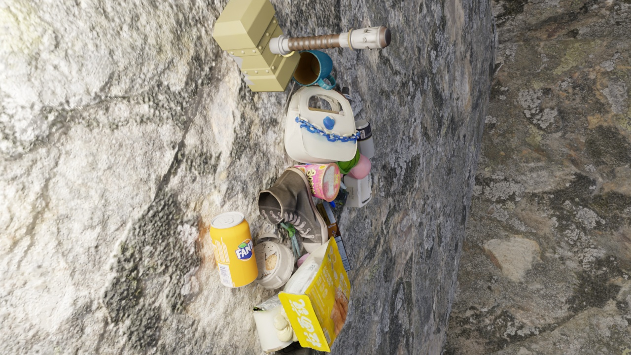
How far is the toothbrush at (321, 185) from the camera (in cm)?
124.3
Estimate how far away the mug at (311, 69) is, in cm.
112.2
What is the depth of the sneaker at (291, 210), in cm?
107.5
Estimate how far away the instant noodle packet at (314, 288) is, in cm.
105.4
